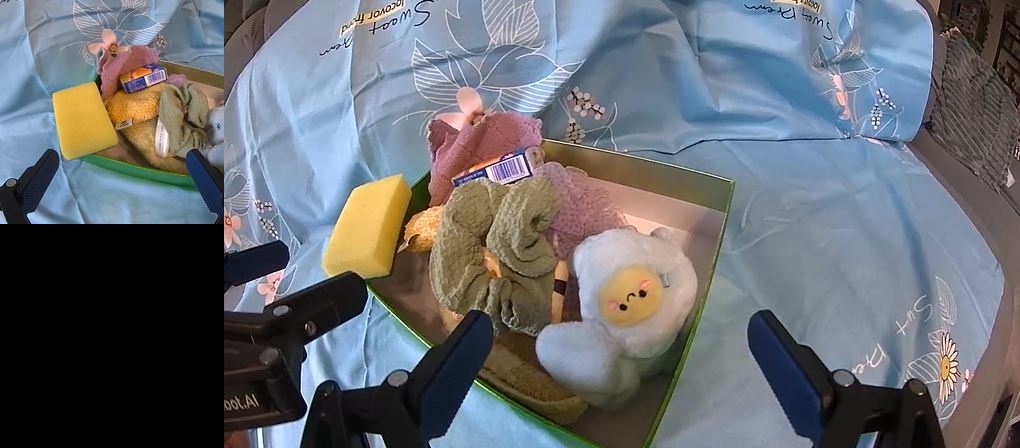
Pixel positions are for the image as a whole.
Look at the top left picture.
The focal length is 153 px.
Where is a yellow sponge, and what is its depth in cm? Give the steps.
Location: (82, 119)
Opposite edges: (56, 128), (107, 112)
Apparent size = √((107 - 56)² + (128 - 112)²) = 53 px
Actual size ≈ 6.2 cm
Depth = focal length × actual size / apparent size = 153 × 6.2 / 53 = 17.9 cm
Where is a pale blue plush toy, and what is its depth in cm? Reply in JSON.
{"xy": [223, 124], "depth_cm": 17.3}
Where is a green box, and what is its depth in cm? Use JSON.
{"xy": [149, 171], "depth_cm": 16.5}
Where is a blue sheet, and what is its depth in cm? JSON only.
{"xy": [0, 60], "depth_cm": 20.1}
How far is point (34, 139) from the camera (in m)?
0.261
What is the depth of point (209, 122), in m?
0.196
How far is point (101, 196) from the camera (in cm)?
20.1
